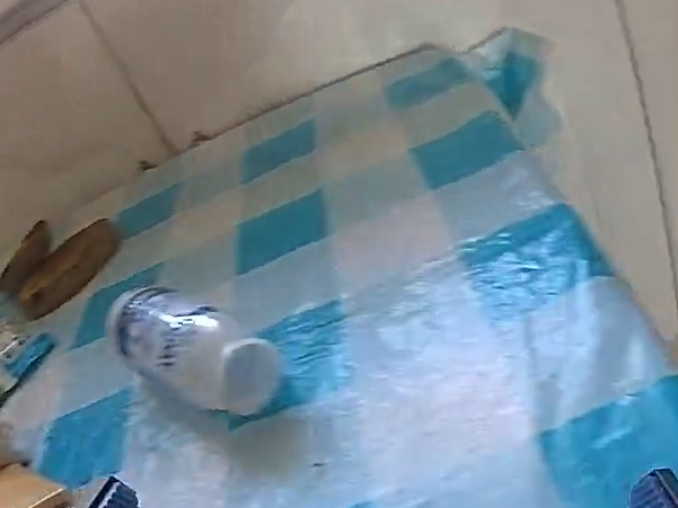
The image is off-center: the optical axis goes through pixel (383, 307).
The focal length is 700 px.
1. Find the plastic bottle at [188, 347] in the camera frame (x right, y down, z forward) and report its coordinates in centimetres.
(-7.7, 1.9, 25.9)
